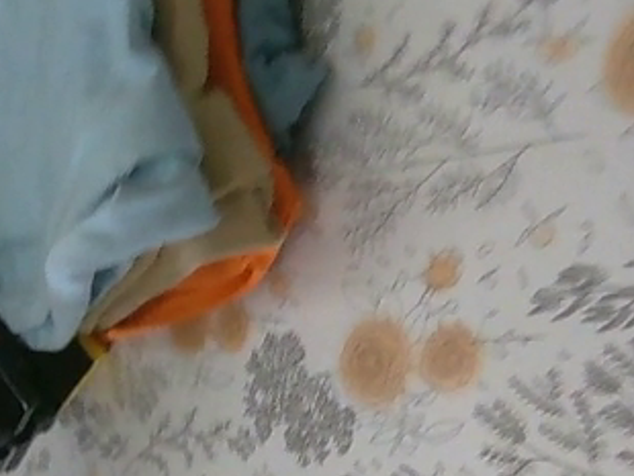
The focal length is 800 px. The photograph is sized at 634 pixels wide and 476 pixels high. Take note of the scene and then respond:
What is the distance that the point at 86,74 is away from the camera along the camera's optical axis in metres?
0.351

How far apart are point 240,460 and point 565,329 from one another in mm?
195

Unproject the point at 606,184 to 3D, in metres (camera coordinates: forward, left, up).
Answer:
(0.312, -0.108, 0.020)

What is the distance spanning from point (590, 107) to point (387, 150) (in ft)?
0.329

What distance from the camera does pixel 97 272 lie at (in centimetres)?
35.1

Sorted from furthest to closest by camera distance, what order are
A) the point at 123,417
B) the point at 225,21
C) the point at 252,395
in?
the point at 123,417, the point at 252,395, the point at 225,21

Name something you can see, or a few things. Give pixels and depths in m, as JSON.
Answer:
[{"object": "tan garment", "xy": [238, 207], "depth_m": 0.361}, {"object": "trousers", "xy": [27, 84], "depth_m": 0.435}]

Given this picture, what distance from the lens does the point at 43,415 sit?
0.457m

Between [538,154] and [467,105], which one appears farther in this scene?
[467,105]

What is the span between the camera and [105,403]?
20.77 inches

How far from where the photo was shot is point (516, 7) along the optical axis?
0.356m

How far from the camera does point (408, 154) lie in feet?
1.254

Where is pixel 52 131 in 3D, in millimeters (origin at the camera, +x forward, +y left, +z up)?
(395, 133, 53)

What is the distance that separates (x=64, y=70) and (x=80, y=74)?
23mm

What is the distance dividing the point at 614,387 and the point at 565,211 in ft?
0.231

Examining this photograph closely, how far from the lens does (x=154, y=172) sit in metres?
0.325

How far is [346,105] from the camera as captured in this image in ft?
1.369

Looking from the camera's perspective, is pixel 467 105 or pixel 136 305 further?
pixel 136 305
